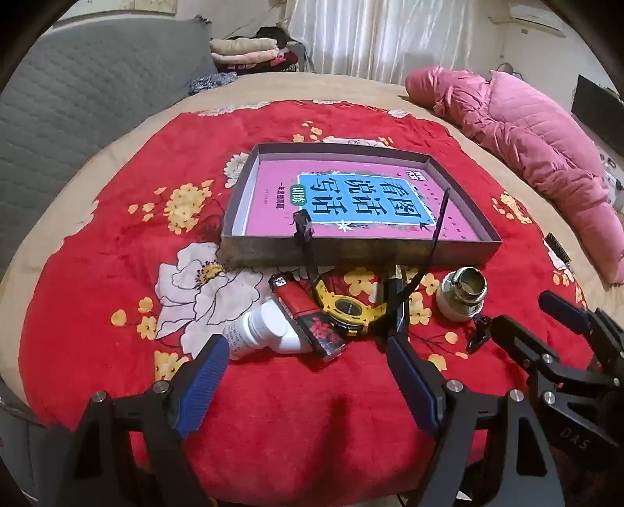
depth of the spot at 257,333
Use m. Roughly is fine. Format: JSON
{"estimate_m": 0.15}
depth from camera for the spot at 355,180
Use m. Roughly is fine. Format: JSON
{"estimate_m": 0.32}
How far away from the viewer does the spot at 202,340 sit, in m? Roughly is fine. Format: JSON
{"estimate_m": 0.17}
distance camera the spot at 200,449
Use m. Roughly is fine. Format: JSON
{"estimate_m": 0.12}
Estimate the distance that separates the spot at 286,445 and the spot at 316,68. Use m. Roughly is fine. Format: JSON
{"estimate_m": 2.98}
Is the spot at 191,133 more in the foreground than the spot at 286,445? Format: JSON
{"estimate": false}
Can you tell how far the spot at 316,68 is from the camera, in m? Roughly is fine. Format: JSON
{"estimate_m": 1.94}
